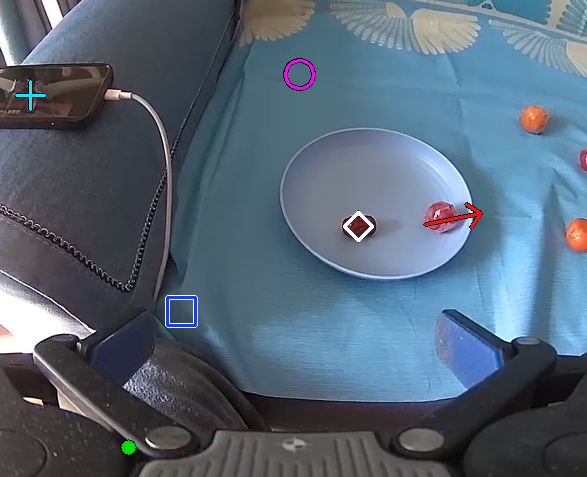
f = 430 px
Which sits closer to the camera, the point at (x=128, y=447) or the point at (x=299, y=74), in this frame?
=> the point at (x=128, y=447)
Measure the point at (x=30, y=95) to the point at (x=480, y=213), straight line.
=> 45.0 cm
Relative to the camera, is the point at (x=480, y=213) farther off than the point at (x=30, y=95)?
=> yep
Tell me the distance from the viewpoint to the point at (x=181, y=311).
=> 36.0 cm
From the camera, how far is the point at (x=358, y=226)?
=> 40.0 cm
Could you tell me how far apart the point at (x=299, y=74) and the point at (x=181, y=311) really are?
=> 37.0 cm
